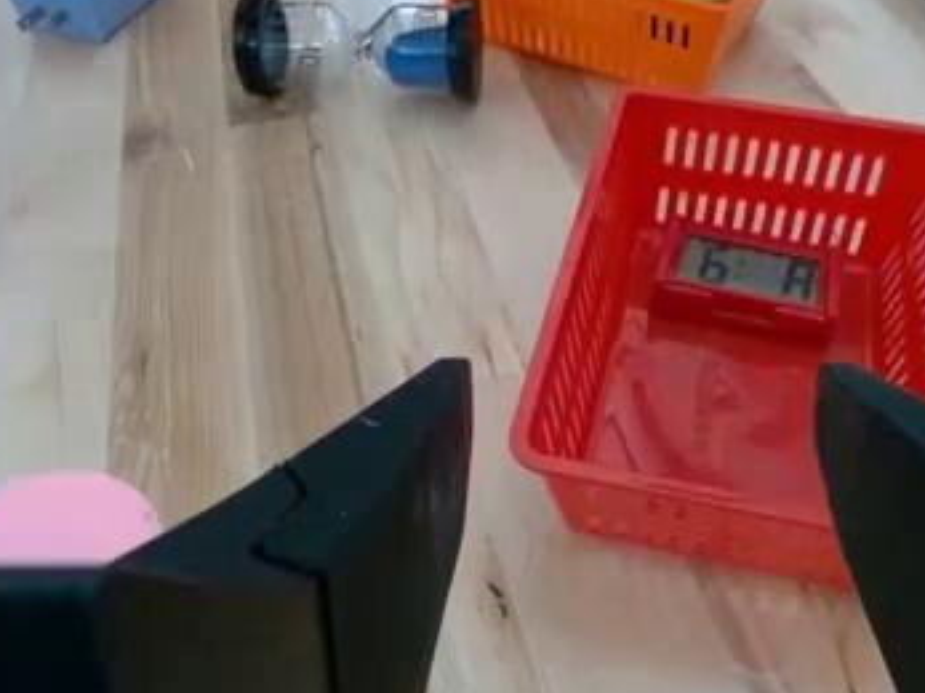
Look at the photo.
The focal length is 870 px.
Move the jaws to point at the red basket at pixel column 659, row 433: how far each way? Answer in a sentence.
1.8 centimetres to the right and 9.1 centimetres down should do it.
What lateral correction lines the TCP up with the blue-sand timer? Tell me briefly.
Roughly 13.6 centimetres to the left for the blue-sand timer.
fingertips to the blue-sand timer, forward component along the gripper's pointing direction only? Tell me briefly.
About 31.8 centimetres, forward only.
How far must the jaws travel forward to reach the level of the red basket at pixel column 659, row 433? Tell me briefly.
About 13.5 centimetres.
